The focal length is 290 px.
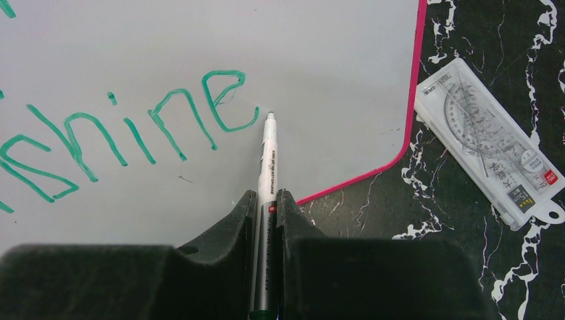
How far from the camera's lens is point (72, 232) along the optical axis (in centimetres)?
20.0

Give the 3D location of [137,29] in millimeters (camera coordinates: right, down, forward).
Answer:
(-69, -63, 135)

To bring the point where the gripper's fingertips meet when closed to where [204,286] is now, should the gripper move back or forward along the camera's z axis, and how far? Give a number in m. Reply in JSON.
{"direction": "back", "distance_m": 0.100}

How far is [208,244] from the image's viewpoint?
3.09 inches

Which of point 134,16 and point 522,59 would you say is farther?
point 522,59

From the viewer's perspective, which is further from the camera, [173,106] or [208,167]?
[208,167]

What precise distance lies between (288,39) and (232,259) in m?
0.128

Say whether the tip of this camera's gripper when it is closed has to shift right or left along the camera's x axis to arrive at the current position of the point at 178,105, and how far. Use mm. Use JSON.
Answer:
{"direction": "left", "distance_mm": 52}

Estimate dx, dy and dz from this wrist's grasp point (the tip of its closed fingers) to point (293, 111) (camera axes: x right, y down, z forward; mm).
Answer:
(14, -51, 38)

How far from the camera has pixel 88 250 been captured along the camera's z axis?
3.3 centimetres

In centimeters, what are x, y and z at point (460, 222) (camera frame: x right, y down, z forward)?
(17.7, 5.9, 28.6)

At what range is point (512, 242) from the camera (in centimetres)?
28.5

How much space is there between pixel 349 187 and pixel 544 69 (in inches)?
10.65

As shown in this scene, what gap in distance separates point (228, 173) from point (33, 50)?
0.398 feet

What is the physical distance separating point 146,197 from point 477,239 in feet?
0.997

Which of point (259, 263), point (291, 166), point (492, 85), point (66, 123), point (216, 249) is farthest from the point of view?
point (492, 85)

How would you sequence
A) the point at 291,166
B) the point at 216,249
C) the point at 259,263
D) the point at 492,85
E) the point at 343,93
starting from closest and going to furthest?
the point at 216,249
the point at 259,263
the point at 343,93
the point at 291,166
the point at 492,85

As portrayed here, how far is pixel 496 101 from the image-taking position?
310 mm

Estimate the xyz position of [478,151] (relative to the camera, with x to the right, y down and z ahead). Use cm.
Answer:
(20.4, -1.3, 30.1)

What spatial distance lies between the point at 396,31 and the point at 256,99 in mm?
93

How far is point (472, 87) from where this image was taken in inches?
12.24

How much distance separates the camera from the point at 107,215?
20.0 centimetres

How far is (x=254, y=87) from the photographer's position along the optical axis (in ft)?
0.557

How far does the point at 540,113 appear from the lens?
316mm

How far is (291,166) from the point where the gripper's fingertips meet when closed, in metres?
0.072

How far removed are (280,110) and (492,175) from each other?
0.814ft
